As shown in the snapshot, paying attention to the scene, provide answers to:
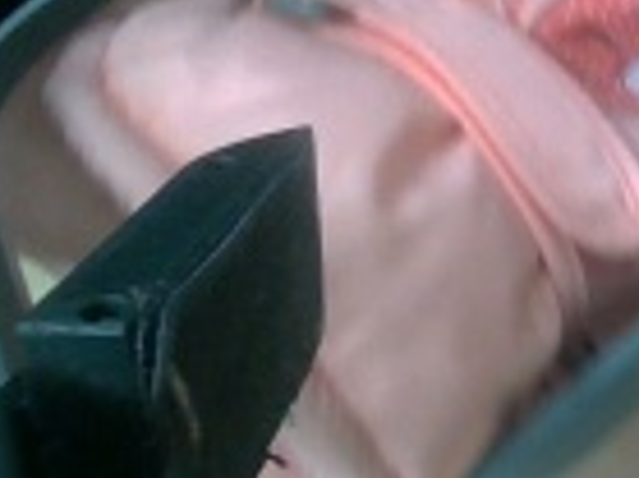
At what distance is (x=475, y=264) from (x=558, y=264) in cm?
1.4

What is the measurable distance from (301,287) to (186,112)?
0.196ft

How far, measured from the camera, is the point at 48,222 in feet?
0.94

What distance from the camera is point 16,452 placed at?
6.7 cm

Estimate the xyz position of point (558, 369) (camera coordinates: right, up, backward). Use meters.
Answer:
(0.037, -0.020, -0.152)

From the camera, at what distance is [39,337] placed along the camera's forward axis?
0.07m

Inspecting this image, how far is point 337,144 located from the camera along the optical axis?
14.2cm

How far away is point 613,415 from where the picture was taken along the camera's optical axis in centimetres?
14.8

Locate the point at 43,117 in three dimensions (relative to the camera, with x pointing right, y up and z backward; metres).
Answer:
(-0.072, 0.034, -0.294)

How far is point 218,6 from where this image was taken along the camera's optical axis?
0.519ft

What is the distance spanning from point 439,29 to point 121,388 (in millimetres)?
98

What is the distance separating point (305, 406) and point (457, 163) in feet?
0.13

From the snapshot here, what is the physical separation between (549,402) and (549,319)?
1.3cm

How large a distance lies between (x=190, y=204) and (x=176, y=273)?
12 millimetres

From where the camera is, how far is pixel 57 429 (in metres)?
0.07

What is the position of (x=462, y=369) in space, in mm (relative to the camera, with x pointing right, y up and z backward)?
(20, -18, -140)

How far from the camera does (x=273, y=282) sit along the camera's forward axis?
88 millimetres

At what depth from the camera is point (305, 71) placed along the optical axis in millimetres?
147
